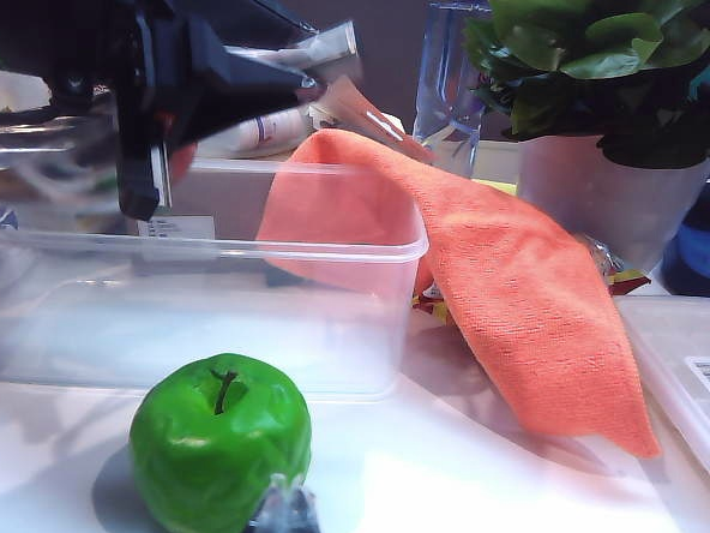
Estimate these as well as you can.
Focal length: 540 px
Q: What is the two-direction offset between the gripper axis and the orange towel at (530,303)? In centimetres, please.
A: Right 11.5 centimetres and down 8.6 centimetres
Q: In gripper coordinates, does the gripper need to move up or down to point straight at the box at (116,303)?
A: Down
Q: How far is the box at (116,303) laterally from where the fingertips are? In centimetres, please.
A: Left 11.6 centimetres
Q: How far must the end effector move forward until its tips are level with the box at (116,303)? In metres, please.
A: ~0.192 metres
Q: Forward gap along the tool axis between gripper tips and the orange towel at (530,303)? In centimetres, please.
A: ~19.6 centimetres
